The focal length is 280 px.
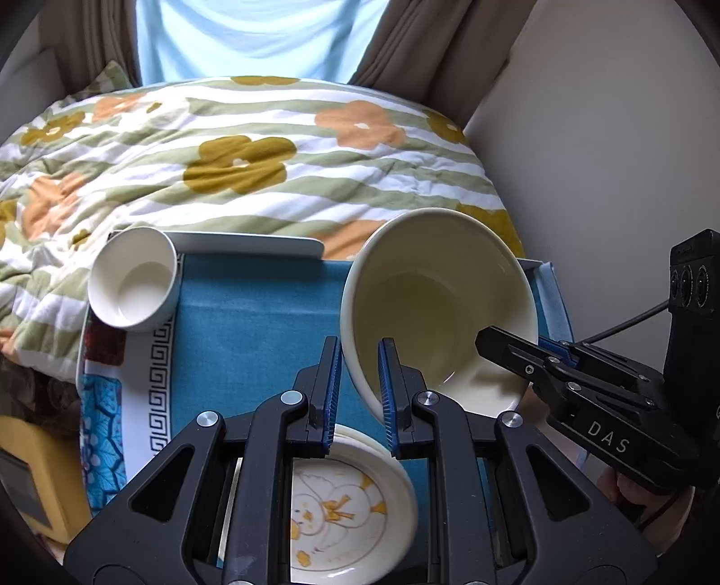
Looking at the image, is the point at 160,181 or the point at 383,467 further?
the point at 160,181

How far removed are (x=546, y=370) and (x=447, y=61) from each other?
129.6cm

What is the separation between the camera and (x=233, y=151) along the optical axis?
0.59m

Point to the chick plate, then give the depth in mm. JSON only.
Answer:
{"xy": [346, 508], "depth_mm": 184}

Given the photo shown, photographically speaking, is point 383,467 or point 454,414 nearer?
point 454,414

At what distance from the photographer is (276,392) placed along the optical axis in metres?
0.24

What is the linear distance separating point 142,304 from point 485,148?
1252mm

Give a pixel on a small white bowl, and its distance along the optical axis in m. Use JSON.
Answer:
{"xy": [133, 279], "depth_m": 0.234}

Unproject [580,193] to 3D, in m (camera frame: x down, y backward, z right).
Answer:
(-0.251, -0.610, 0.660)

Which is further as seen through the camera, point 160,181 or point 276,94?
point 276,94

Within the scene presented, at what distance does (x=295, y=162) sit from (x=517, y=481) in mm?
708

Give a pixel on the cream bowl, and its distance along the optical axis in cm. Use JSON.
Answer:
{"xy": [431, 301], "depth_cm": 16.1}

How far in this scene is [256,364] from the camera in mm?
246

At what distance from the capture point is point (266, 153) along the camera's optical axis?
2.054ft

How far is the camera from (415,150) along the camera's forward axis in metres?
0.81

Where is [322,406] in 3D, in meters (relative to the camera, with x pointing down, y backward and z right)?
(0.038, -0.075, -0.011)

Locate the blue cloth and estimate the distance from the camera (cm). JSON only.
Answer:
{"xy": [252, 324], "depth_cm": 26.2}

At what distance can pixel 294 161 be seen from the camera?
0.64m

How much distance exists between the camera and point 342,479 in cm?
19.8

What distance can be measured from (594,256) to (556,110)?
50.6 centimetres

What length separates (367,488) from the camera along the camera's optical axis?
0.20 m
